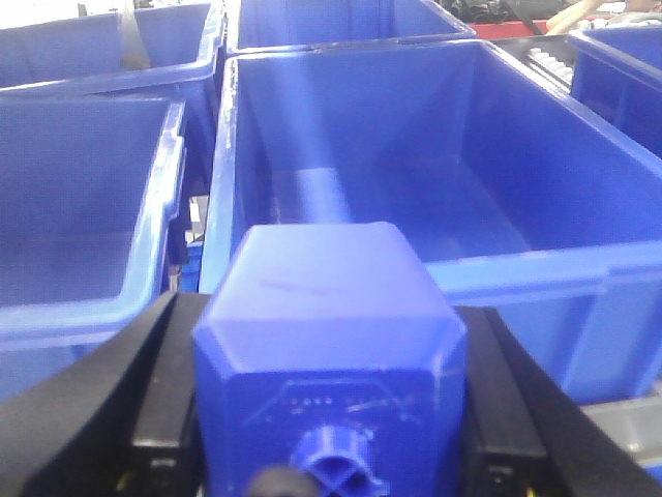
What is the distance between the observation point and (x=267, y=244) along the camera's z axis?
107mm

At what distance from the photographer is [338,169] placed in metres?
0.75

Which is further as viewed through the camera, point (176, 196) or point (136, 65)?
point (136, 65)

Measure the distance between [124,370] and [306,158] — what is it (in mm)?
669

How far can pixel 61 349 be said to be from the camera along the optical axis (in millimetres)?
300

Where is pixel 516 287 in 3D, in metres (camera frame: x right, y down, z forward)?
(0.114, 0.035, 0.297)

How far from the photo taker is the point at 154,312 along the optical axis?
0.10 meters

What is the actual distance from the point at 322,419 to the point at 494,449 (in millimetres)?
24

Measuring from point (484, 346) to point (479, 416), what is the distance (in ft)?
0.06

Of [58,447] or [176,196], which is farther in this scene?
[176,196]

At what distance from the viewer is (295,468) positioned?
7.3 centimetres

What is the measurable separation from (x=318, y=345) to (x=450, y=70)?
681 millimetres

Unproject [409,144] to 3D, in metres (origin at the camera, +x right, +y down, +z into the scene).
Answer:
(0.131, -0.119, 0.744)

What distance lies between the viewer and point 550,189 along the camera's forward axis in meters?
0.53

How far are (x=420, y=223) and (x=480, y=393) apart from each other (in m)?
0.56

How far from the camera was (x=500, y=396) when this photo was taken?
3.23 inches

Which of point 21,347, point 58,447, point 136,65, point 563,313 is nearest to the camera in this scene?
point 58,447

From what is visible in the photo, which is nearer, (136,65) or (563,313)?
(563,313)

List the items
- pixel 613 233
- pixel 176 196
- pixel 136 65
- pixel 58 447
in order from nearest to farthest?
pixel 58 447 < pixel 176 196 < pixel 613 233 < pixel 136 65

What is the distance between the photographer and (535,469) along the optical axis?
7.1cm

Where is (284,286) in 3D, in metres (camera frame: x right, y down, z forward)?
(-0.006, 0.011, 0.090)

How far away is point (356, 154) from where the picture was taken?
74.4cm

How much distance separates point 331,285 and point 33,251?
61.7 cm
